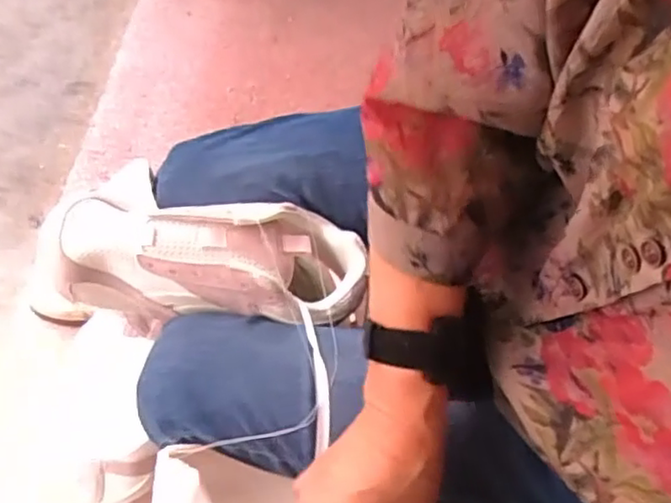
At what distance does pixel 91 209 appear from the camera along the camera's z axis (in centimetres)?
48.8

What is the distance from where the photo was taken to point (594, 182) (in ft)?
0.903

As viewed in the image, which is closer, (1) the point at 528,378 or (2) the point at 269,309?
(1) the point at 528,378

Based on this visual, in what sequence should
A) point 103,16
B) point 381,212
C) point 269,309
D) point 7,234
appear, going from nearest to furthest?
point 381,212, point 269,309, point 7,234, point 103,16

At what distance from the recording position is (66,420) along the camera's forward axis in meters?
0.884

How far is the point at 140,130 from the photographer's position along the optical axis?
1.081 meters

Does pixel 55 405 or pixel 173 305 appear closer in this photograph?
pixel 173 305

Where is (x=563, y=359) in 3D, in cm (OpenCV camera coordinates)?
(12.5, 5.9, 35.7)

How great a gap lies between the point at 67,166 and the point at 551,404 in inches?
37.57

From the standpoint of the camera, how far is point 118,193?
63.5 cm

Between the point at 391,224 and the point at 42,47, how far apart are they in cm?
111.0

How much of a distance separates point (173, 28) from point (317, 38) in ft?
0.902

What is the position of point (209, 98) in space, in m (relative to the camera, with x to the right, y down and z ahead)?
(-0.219, -0.265, 1.107)

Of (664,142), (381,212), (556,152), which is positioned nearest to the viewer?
(664,142)

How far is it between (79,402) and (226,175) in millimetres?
516

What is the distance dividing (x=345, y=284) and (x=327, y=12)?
88.0 centimetres

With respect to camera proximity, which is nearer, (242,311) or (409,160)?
(409,160)

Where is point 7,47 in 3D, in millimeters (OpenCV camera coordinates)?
(-626, -391, 1220)

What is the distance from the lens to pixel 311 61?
1157mm

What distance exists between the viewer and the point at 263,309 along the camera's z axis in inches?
19.01

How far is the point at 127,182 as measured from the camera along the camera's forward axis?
63.7 cm

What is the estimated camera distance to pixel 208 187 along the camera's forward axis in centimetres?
53.4

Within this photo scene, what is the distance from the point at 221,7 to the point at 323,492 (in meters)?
1.096
